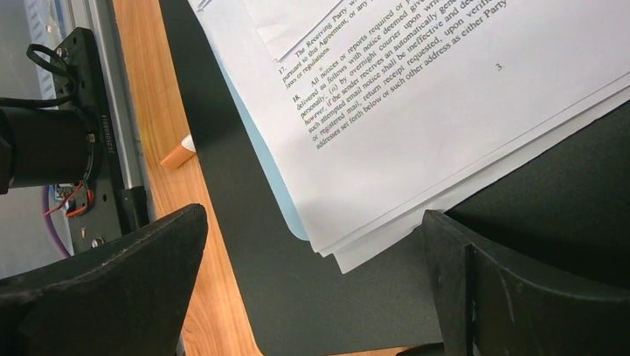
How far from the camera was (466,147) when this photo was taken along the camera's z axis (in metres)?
0.132

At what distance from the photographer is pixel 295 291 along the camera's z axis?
194 millimetres

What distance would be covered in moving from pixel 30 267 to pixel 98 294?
1.565ft

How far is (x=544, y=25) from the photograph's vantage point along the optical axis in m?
0.116

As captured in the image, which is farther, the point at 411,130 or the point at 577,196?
the point at 411,130

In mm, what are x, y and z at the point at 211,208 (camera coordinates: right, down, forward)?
(-70, 21, 257)

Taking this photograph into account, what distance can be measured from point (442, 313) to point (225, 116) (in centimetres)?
15.6

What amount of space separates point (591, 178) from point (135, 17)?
0.313 metres

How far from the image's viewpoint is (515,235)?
127mm

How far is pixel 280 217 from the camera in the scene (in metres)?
0.195

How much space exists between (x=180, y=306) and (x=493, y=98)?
127mm

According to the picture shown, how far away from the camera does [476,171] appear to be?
0.426 feet

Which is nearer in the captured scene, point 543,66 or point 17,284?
point 17,284

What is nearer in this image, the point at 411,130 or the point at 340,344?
the point at 411,130

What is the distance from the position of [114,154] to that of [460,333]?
0.988 feet

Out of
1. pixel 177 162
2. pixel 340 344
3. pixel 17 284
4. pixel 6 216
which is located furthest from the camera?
pixel 6 216

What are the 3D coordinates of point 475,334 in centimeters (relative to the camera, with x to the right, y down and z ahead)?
(4.0, 3.9, 9.2)

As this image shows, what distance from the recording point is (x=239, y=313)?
0.250m

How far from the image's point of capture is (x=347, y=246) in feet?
0.543

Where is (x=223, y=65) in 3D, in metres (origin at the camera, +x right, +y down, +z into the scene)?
(-0.051, -0.063, 0.208)

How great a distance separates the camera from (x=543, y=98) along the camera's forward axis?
0.117 m

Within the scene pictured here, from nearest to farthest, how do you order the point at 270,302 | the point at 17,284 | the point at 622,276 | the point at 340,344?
1. the point at 17,284
2. the point at 622,276
3. the point at 340,344
4. the point at 270,302

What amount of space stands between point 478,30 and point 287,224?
121 millimetres
